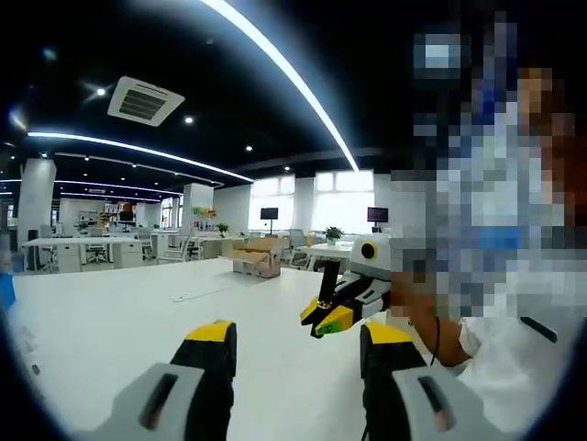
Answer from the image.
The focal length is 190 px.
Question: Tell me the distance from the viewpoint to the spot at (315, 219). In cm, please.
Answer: 502.6 centimetres

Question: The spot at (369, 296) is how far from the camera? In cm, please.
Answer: 23.3 centimetres

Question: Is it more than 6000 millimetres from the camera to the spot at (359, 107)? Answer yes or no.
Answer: no

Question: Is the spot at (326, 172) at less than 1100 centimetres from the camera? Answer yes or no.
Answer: yes

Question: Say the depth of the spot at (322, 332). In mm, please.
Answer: 196 millimetres

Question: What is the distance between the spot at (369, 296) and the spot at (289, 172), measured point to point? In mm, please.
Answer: 5622 millimetres

